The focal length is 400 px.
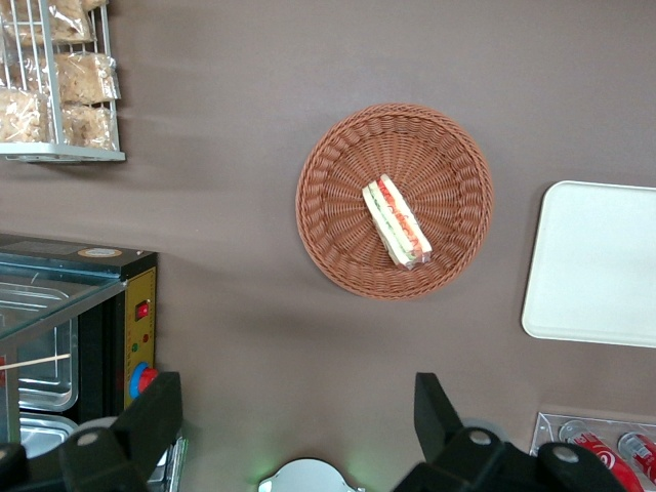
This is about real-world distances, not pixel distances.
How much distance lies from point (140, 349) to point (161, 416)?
576mm

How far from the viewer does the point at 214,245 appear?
2.202 feet

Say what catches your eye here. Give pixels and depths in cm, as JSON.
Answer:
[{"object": "sandwich", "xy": [396, 221], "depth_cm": 56.3}, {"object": "basket", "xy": [339, 240], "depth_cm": 65.2}, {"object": "tray", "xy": [593, 261], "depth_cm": 65.4}]

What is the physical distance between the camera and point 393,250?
0.551 meters

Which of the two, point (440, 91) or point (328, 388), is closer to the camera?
point (440, 91)

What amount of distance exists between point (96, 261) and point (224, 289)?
0.200 meters

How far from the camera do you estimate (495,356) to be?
69.2 cm

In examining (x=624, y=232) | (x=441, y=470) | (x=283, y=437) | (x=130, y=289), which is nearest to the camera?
(x=441, y=470)

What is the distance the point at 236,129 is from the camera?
2.081 ft

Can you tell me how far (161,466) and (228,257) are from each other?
14.98 inches

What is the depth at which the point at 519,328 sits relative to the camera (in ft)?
2.236

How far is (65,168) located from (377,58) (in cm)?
53.8

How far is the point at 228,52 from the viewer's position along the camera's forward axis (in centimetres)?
61.3

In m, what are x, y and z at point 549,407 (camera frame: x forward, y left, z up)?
(0.707, -0.392, -0.279)

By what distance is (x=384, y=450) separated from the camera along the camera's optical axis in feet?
2.406

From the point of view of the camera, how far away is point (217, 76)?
0.620 metres

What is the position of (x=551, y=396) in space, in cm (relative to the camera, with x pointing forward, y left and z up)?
(70.3, -39.4, -25.8)

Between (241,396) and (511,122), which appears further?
(241,396)
